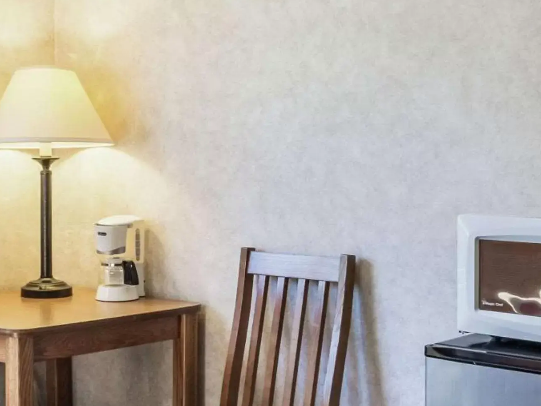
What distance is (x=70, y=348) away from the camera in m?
3.03

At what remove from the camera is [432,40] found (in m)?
2.85

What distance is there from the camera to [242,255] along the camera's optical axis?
10.6ft

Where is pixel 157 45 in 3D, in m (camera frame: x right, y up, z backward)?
(-0.39, 0.54, -3.56)

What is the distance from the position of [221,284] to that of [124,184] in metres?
0.57

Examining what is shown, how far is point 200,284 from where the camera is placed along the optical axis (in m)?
3.45

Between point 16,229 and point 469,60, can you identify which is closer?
point 469,60

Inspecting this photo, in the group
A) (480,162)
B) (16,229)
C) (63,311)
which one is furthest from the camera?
(16,229)

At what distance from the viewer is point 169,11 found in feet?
11.5

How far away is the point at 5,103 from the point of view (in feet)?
11.5

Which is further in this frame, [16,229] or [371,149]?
[16,229]

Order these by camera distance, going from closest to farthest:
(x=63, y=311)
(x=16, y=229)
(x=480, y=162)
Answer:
(x=480, y=162) < (x=63, y=311) < (x=16, y=229)

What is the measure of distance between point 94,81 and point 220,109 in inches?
25.4

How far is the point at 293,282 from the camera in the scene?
3.18 metres

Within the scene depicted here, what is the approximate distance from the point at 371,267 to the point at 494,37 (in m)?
0.75

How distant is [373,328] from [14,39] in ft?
5.78

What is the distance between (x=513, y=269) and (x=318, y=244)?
0.94 m

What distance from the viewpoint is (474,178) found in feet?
9.06

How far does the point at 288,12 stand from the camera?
125 inches

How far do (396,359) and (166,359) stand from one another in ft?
3.15

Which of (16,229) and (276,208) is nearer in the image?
(276,208)

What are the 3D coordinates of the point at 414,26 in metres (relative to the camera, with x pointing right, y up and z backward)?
(0.41, 0.50, -2.88)

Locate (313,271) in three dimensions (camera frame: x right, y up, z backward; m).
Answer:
(0.13, -0.21, -3.05)
